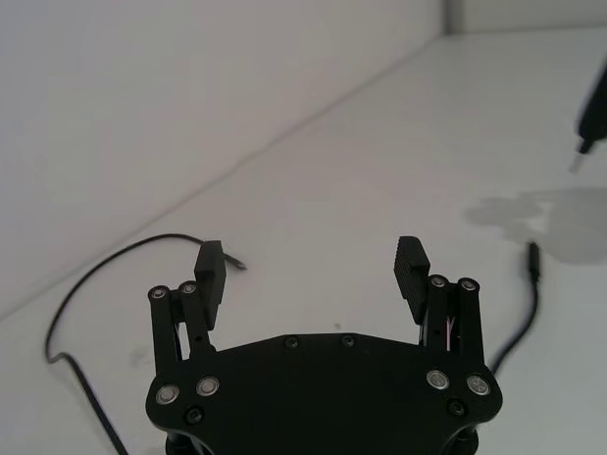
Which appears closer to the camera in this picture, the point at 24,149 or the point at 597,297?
the point at 597,297

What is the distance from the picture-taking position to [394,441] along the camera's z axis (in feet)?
0.286

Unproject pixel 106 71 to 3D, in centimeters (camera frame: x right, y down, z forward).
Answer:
(-22.7, -18.0, 43.8)

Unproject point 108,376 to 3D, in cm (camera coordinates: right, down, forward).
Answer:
(-19.1, 14.5, 37.0)

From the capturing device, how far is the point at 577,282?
11.06 inches

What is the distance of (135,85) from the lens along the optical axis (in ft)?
1.531

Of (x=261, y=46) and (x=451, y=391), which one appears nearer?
(x=451, y=391)

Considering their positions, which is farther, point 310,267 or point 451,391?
point 310,267

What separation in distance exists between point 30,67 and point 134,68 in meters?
0.109

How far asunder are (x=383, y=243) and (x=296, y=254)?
0.301ft

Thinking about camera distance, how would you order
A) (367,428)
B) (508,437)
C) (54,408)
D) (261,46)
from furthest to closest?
(261,46), (54,408), (508,437), (367,428)

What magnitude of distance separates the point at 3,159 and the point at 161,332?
384mm

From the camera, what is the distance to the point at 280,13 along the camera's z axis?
1.943ft

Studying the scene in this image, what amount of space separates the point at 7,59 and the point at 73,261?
0.231 m

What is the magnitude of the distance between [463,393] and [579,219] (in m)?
0.301

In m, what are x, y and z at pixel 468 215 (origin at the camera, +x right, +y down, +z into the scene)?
(0.158, -0.012, 0.372)

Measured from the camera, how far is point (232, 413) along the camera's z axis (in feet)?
0.307

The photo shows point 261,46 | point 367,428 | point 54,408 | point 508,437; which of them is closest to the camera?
point 367,428

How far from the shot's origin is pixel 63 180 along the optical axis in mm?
439

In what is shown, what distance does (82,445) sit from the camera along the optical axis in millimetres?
321

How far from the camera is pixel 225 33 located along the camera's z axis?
0.534 meters

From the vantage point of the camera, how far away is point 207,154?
57.3 cm
